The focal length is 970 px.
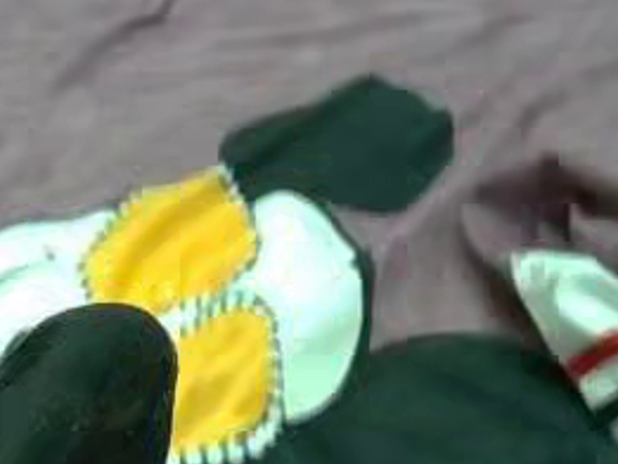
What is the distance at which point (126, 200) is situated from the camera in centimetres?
38.1

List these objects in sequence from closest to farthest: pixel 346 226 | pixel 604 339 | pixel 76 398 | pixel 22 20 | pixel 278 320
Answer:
pixel 76 398, pixel 604 339, pixel 278 320, pixel 346 226, pixel 22 20

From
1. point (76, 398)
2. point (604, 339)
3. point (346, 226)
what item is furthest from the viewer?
point (346, 226)

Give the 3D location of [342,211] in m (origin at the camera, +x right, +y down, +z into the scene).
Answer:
(0.013, -0.007, 0.364)

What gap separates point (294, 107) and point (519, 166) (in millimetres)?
139

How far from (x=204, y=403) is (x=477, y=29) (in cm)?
27.4

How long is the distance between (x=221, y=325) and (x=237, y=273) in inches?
1.10

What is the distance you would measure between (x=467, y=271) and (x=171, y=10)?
0.26 metres

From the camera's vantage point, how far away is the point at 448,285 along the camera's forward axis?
0.33 metres

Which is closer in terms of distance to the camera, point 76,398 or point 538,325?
point 76,398

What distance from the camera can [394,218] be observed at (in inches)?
14.03

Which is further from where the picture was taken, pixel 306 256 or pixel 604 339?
pixel 306 256

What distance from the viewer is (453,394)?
28.2 cm

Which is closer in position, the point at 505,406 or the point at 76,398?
the point at 76,398

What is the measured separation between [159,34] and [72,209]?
0.487 ft

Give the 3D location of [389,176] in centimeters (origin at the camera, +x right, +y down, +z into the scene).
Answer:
(3.2, -2.2, 38.1)

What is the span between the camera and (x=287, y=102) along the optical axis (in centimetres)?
43.5

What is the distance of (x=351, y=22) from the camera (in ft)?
1.61

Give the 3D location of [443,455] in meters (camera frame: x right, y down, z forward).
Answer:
(0.037, 0.062, 0.260)

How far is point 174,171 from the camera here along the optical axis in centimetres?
39.6

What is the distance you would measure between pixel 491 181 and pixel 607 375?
0.289 feet

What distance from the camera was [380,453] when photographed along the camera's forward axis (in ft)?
0.86

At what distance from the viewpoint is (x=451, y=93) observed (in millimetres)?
431
